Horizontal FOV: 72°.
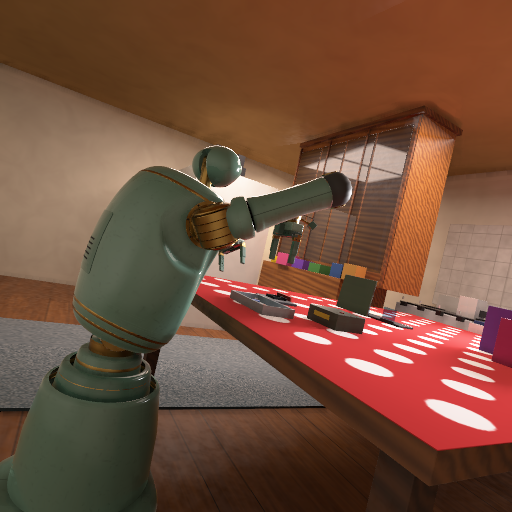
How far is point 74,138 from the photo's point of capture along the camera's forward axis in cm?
466.0

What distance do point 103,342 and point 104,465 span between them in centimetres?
29.3

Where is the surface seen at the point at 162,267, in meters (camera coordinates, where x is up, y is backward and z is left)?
(-0.028, -0.845, 0.227)

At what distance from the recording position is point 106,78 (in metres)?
3.954

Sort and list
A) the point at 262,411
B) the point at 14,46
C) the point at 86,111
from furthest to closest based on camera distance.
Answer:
1. the point at 86,111
2. the point at 14,46
3. the point at 262,411

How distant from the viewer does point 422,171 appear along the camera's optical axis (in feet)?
9.798

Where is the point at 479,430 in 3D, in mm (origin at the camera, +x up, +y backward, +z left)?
(-288, -575, -368)

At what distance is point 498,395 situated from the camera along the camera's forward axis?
0.849 meters

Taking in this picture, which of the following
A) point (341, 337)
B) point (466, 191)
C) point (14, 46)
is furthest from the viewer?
point (466, 191)

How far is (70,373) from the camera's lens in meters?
0.894

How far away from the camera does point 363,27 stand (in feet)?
7.293

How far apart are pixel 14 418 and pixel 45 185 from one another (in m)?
3.781

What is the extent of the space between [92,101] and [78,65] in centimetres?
97.1

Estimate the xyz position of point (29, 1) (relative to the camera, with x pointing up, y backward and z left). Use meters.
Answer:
(2.040, -2.796, 1.815)

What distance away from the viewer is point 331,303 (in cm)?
235.7

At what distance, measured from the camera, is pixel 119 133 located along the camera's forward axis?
4907 mm

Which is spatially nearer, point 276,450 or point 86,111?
point 276,450

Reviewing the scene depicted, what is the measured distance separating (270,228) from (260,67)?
343.0 cm

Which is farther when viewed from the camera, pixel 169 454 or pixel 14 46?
pixel 14 46

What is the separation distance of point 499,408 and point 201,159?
0.976m

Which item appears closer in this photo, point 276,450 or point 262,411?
point 276,450

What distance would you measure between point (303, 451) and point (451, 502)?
29.66 inches

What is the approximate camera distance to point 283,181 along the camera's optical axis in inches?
245.24
